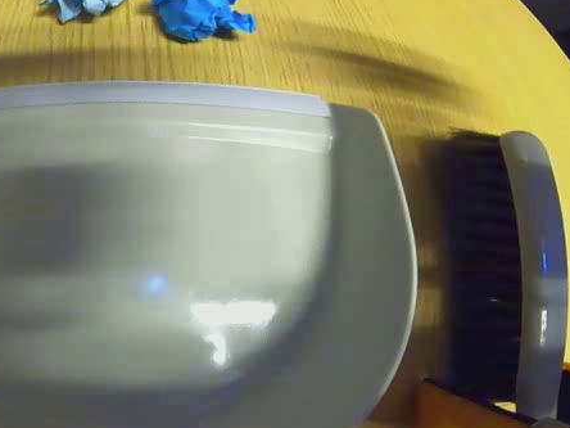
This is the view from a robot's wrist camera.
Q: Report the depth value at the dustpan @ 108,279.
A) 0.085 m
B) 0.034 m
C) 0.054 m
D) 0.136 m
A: D
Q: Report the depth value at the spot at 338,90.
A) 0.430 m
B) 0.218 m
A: B
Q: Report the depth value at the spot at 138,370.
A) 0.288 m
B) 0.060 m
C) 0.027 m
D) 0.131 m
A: D
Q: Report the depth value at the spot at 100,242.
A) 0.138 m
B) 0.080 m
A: A
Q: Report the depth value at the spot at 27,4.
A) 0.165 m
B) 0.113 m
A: A
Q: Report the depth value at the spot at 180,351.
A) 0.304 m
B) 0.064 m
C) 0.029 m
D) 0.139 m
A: D
